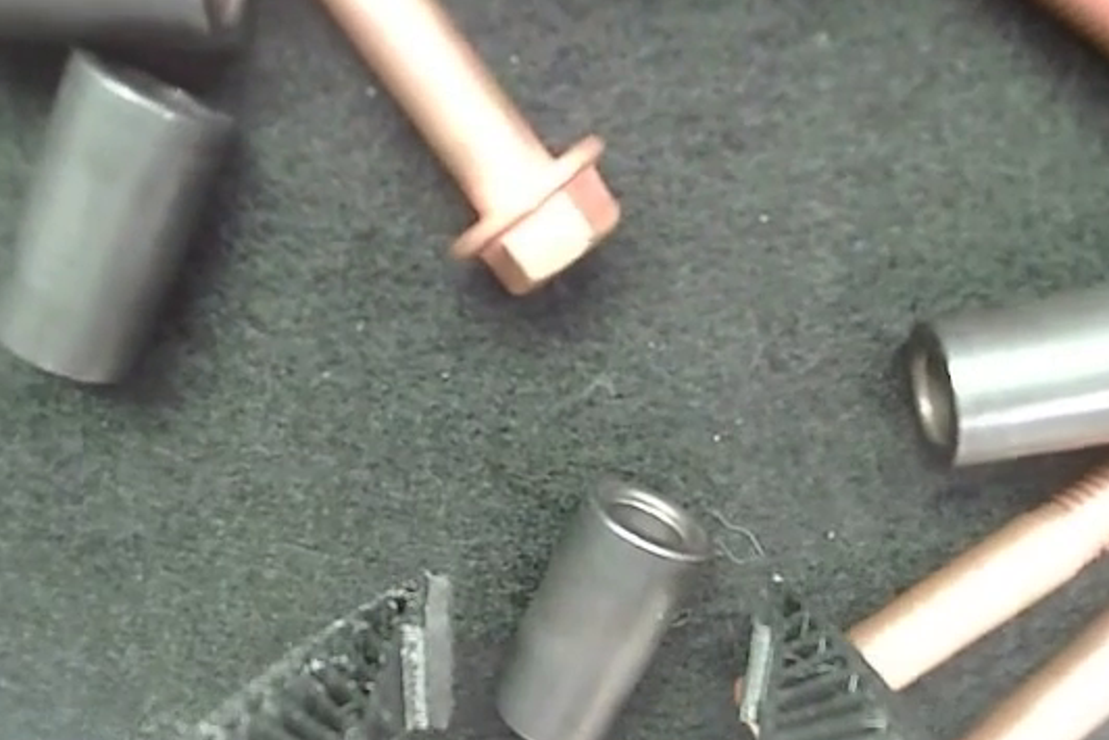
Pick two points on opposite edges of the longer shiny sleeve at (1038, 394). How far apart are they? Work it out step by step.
Real span ≈ 1.8 cm
Edges: (1025, 305), (1047, 451)
Span in pixels = √((1047 − 1025)² + (451 − 305)²) = 148 px
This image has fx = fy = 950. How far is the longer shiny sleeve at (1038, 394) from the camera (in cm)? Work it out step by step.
Depth = focal length × real span ÷ span in pixels = 950 × 1.8 ÷ 148 = 11.6 cm
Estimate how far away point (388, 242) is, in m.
0.129
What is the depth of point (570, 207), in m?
0.112
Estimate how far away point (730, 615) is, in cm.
14.5
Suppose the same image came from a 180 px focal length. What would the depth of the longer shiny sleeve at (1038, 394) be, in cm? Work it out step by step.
Depth = focal length × real span ÷ span in pixels = 180 × 1.8 ÷ 148 = 2.2 cm
